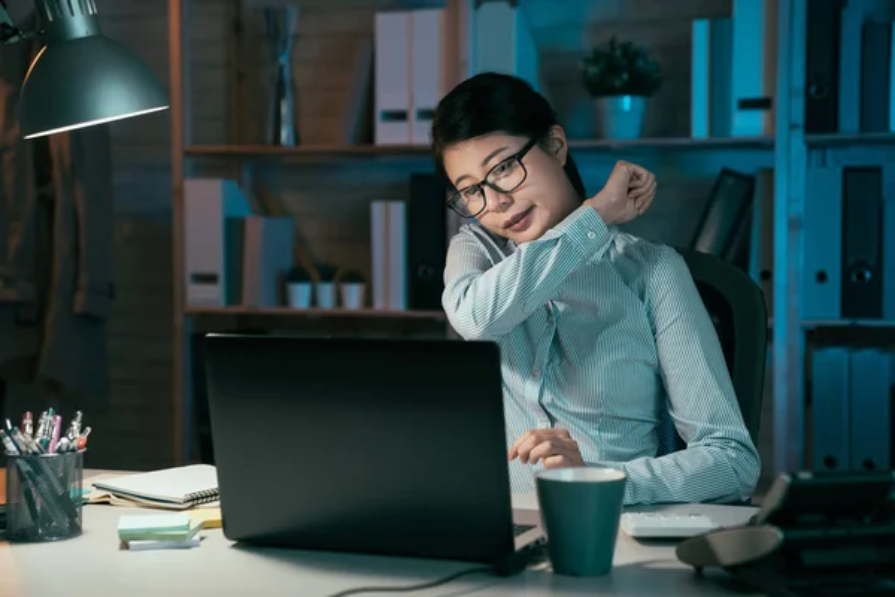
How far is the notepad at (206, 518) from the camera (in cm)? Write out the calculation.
Edge pixels: (189, 514), (221, 514)
True size ≈ 3.7 cm
Size in pixels = 221 - 189 = 32 px
Focal length ≈ 1150 px
Depth = focal length * true size / size in pixels = 1150 * 3.7 / 32 = 133.0 cm
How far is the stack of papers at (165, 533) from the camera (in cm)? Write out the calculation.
Edge pixels: (117, 531), (202, 528)
True size ≈ 9.2 cm
Size in pixels = sqrt((202 - 117)^2 + (531 - 528)^2) = 85 px
Depth = focal length * true size / size in pixels = 1150 * 9.2 / 85 = 124.5 cm
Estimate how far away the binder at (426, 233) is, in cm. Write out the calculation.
Edge pixels: (427, 174), (427, 309)
True size ≈ 36.9 cm
Size in pixels = 309 - 174 = 135 px
Depth = focal length * true size / size in pixels = 1150 * 36.9 / 135 = 314.3 cm
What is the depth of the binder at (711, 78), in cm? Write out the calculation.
Edge pixels: (711, 19), (711, 137)
True size ≈ 30.4 cm
Size in pixels = 137 - 19 = 118 px
Depth = focal length * true size / size in pixels = 1150 * 30.4 / 118 = 296.3 cm
